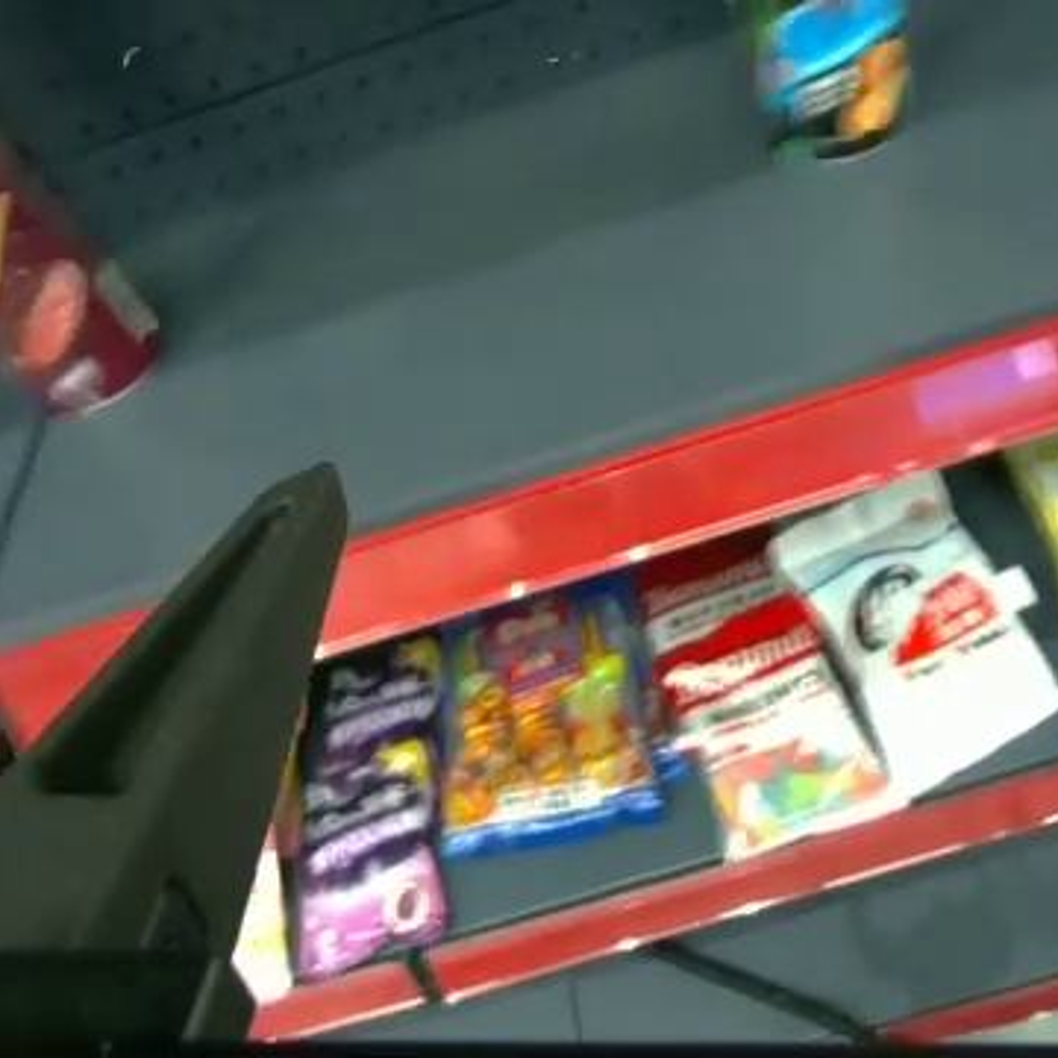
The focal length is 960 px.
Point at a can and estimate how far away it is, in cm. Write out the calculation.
Location: (818, 101)
Edges: (759, 79), (906, 79)
Span in the image = 906 - 759 = 147 px
Actual span ~ 6.1 cm
Depth = focal length * actual span / span in the image = 960 * 6.1 / 147 = 39.8 cm
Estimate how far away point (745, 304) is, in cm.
36.9
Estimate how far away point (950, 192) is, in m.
0.380
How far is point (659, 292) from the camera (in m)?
0.388
